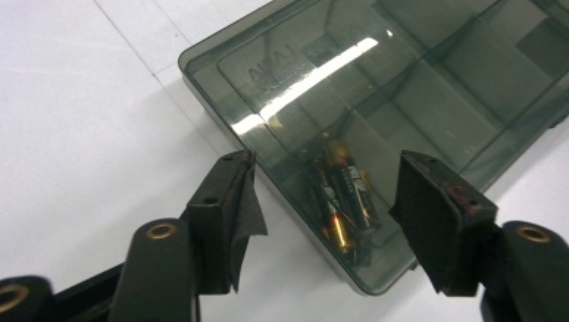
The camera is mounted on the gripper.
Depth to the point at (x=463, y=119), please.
159 millimeters
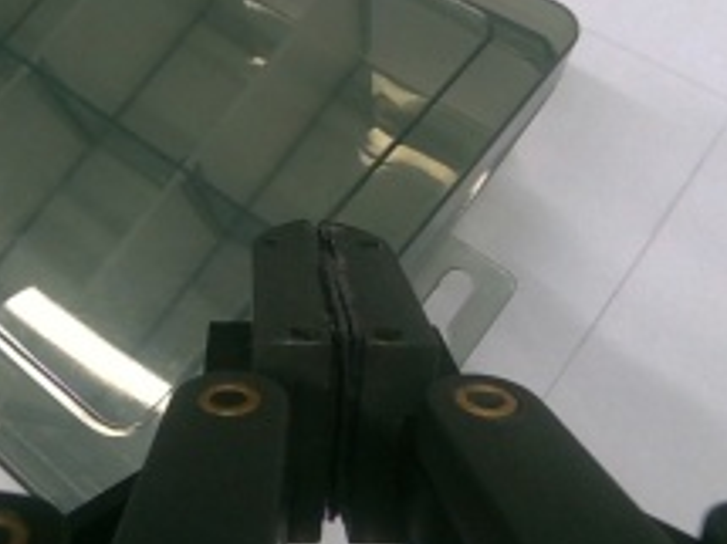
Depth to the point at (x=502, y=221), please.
190 millimeters
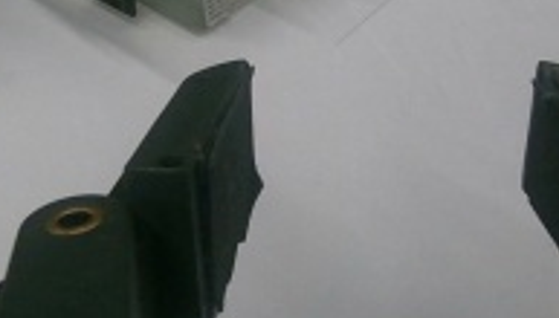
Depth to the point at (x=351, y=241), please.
168 millimeters
